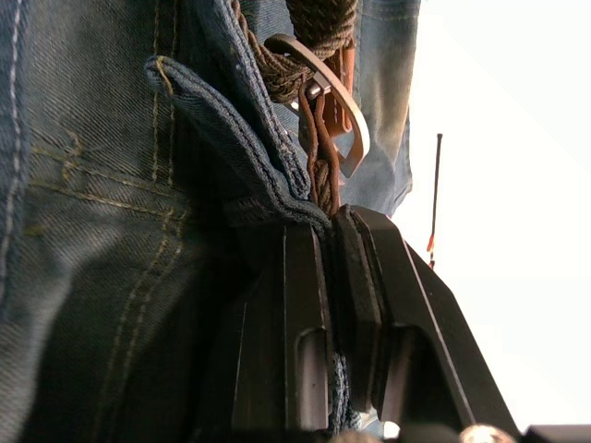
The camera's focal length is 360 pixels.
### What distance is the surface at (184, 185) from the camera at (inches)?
Roughly 3.8in.

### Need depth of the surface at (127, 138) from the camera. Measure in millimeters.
It's about 88mm away.

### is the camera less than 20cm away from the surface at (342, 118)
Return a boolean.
True

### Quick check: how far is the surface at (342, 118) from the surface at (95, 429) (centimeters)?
Looks like 9.4cm.

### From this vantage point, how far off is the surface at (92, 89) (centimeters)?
The camera is 8.4cm from the surface at (92, 89).

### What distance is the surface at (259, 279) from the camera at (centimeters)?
Somewhere near 7.0cm.

